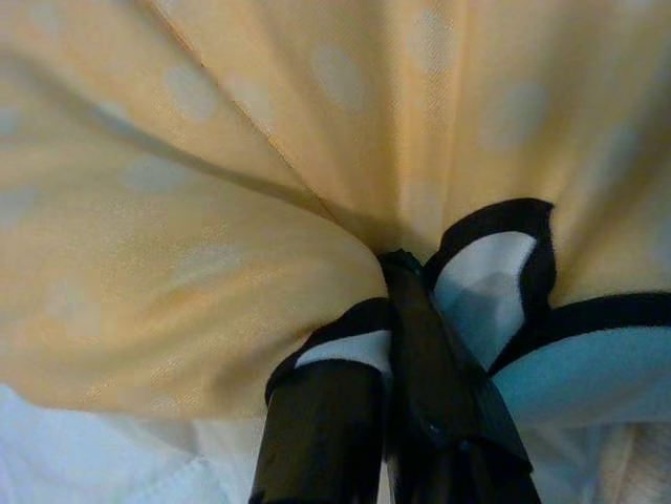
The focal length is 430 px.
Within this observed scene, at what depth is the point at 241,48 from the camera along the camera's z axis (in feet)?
0.268

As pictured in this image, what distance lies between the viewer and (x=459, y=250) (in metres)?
0.083

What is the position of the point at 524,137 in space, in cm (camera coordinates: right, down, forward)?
(3.2, -2.1, 7.4)

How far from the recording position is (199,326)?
0.239ft

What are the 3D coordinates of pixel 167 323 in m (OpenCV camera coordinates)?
(-0.030, 0.012, 0.075)

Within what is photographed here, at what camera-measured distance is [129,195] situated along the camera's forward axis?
82mm

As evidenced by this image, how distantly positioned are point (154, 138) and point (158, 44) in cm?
1.8

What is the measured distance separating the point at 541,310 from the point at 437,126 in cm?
4.0

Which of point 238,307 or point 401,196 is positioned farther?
point 401,196

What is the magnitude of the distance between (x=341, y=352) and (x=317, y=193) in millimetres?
40

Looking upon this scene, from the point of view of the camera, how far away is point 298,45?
0.080 meters

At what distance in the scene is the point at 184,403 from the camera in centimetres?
7.5

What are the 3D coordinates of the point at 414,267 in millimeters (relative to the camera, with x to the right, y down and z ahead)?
(15, 3, 86)

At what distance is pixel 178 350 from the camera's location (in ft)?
0.242

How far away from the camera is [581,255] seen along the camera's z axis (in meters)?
0.075

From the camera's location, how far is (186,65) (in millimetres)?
85

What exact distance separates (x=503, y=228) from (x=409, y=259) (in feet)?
0.065
